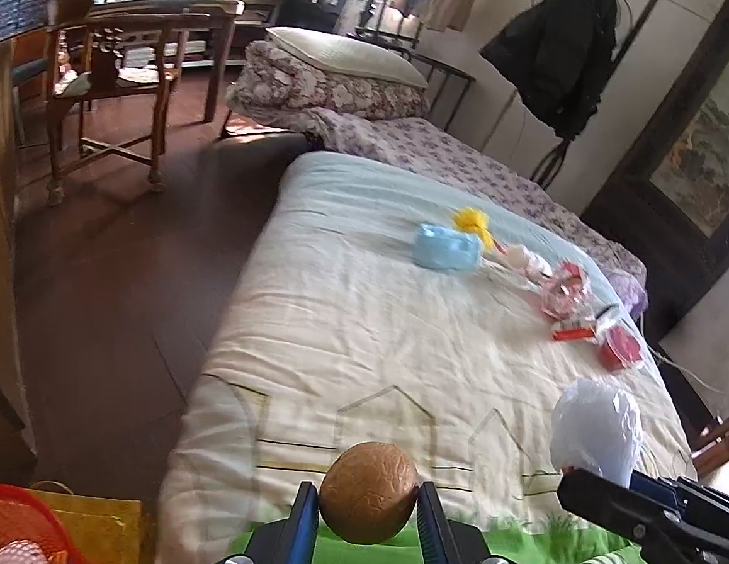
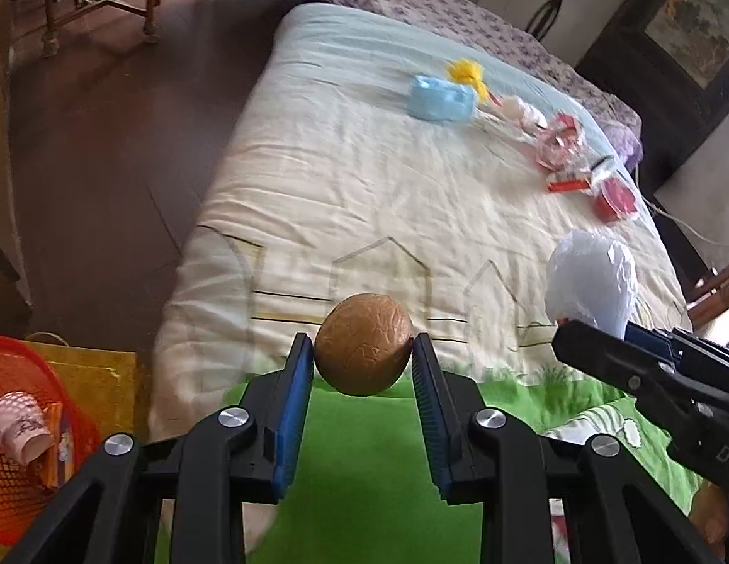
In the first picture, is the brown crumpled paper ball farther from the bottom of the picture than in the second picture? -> no
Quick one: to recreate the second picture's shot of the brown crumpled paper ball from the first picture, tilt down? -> yes
